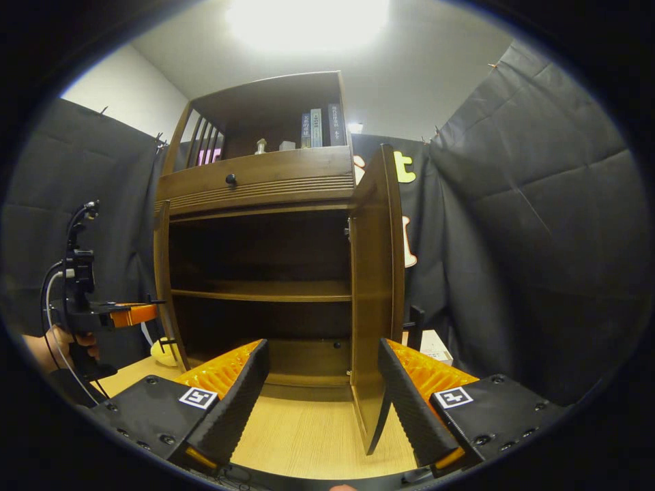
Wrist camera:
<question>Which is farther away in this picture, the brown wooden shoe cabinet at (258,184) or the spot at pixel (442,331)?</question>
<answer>The spot at pixel (442,331) is farther.</answer>
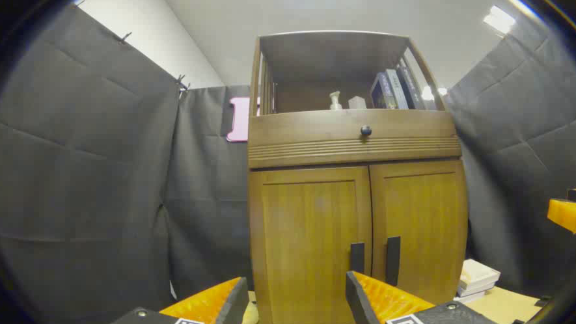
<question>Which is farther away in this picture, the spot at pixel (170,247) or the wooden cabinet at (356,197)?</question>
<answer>The spot at pixel (170,247) is farther.</answer>
